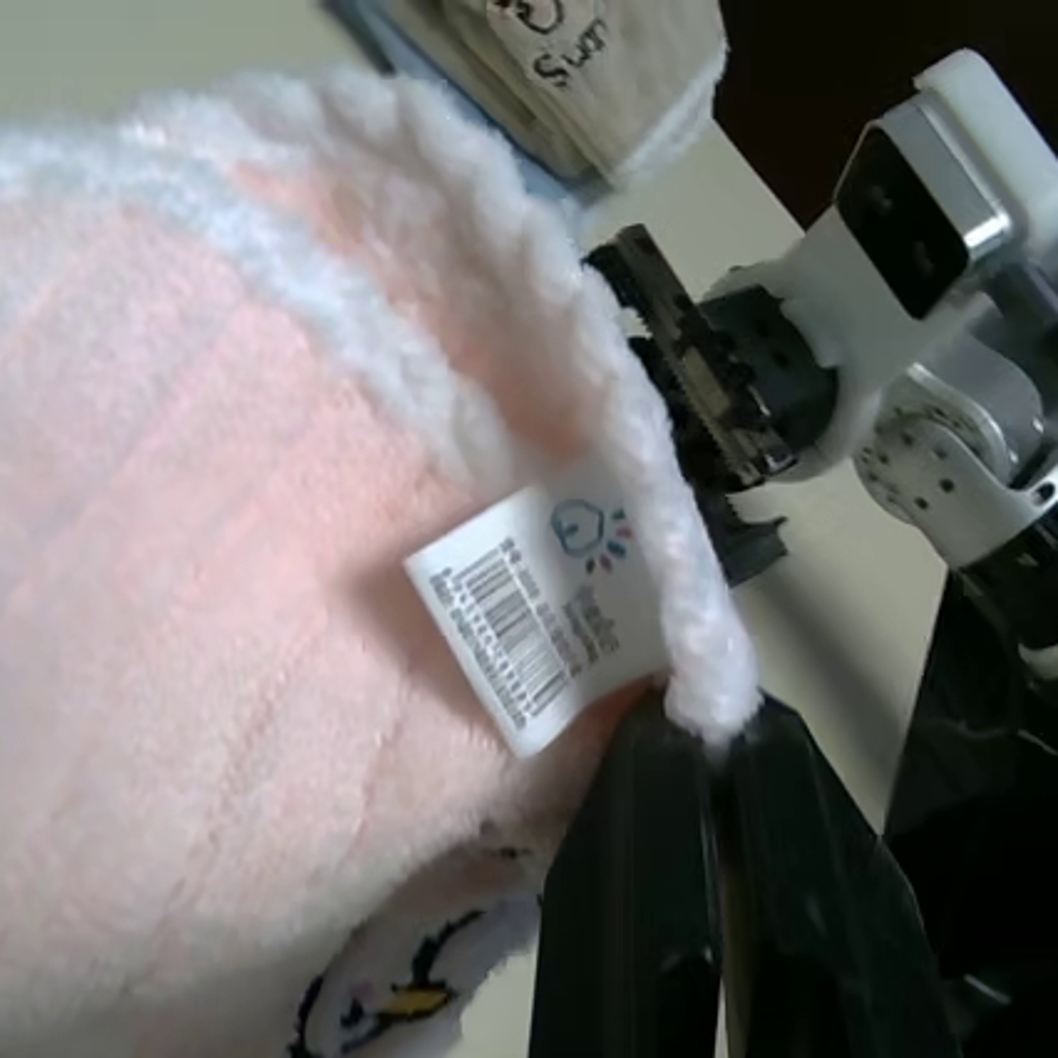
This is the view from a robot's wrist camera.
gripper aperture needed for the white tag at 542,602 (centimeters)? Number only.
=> 2.5
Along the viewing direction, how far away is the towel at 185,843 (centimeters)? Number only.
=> 10.6
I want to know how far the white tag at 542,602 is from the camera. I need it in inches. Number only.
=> 4.7
